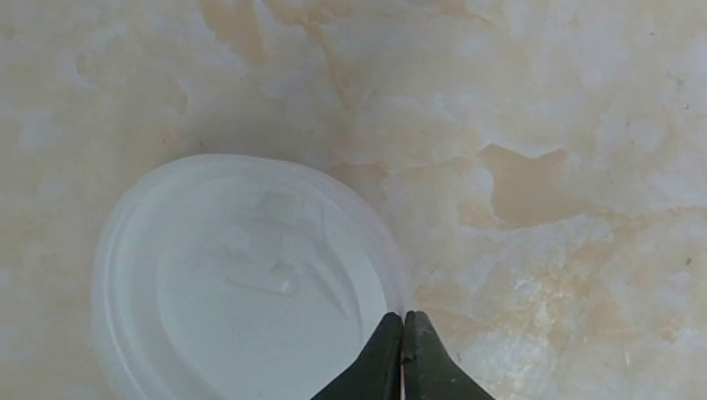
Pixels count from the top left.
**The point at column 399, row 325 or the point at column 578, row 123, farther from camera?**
the point at column 578, row 123

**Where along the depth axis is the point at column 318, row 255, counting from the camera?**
~18 centimeters

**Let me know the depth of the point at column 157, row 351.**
~18 centimeters

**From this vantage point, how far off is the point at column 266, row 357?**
~18 centimeters

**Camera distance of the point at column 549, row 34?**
~21 centimeters

